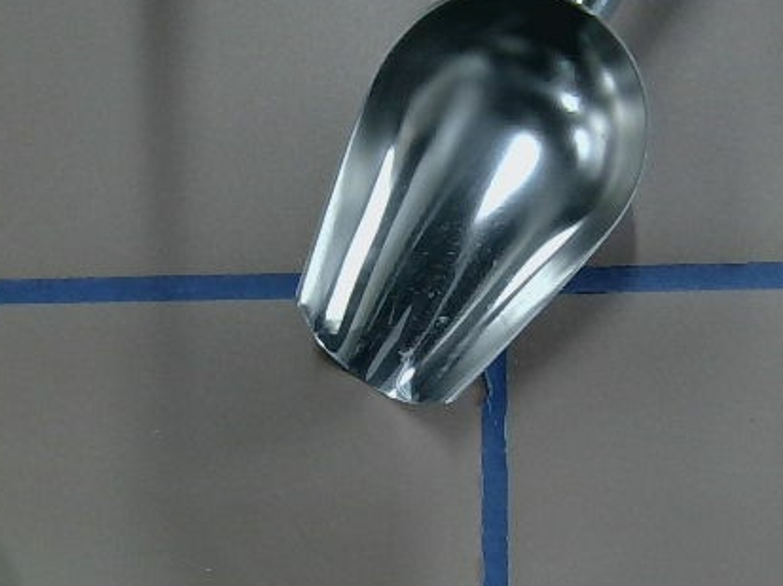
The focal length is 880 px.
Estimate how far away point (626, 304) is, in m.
0.329
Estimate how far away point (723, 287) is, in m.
0.325
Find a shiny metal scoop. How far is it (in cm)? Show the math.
Position in the image: (493, 158)
Edges: (357, 124), (618, 217)
Size in pixels = sqrt((618 - 357)^2 + (217 - 124)^2) = 277 px
Physical size: about 9.5 cm
Distance = focal length * physical size / size in pixels = 880 * 9.5 / 277 = 30.2 cm
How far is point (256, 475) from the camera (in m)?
0.342
